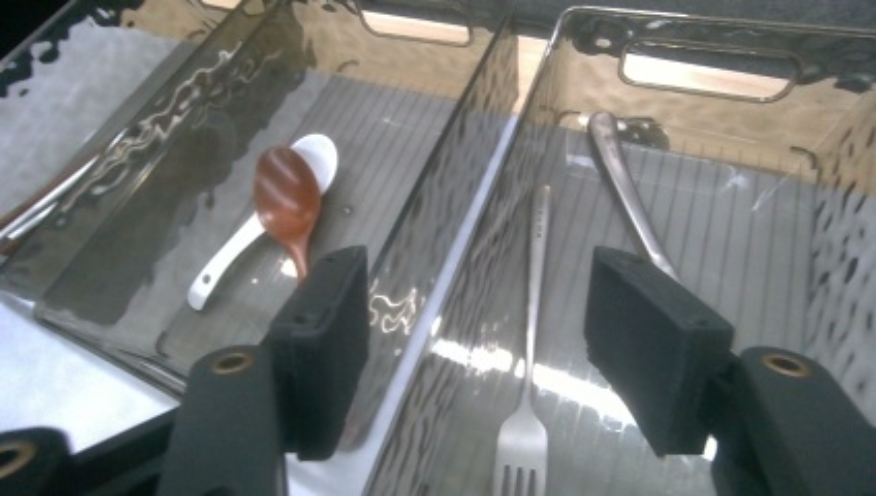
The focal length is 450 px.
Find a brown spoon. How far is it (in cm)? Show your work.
Location: (288, 195)
Endpoints: (288, 147), (288, 253)
Size in pixels = 253 - 147 = 106 px
Physical size ≈ 6.8 cm
Distance = focal length · physical size / size in pixels = 450 · 6.8 / 106 = 28.9 cm
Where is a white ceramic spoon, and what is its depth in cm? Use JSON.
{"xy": [315, 147], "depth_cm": 29.0}
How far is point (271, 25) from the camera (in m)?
0.312
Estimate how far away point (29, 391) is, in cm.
27.9
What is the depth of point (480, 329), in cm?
24.0
